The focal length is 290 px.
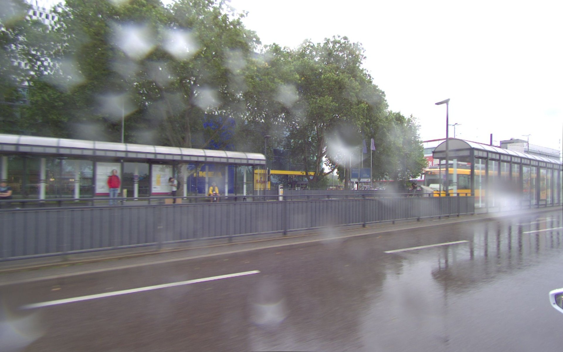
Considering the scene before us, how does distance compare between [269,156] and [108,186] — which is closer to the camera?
[108,186]

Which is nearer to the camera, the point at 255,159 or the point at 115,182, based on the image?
the point at 115,182

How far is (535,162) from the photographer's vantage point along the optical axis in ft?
56.7

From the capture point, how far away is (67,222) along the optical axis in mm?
4619

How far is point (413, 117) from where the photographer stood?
57680 mm

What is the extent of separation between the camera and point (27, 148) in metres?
12.6

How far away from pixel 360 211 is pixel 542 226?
20.4 ft

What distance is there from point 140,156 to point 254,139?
17.7m

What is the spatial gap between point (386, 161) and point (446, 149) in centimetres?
4105

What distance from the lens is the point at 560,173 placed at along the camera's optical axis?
20.3m

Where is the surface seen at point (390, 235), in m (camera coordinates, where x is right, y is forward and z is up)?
(2.80, 7.58, -1.44)

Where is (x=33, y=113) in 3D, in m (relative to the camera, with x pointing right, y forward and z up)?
(-17.65, 20.38, 4.40)

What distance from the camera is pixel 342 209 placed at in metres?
8.13

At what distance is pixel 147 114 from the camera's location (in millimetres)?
43232

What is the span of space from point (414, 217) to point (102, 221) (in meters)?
9.33

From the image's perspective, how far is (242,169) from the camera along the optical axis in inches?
802

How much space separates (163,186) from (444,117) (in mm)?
15178

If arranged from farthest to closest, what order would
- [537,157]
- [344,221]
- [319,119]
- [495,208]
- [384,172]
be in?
[384,172], [319,119], [537,157], [495,208], [344,221]

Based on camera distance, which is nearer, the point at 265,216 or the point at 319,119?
the point at 265,216

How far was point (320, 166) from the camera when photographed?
39.7 m

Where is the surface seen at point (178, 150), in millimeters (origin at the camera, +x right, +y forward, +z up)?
(-5896, 16237, 1475)

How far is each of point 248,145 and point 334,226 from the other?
99.8ft

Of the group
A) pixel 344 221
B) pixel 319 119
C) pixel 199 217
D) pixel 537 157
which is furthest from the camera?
pixel 319 119
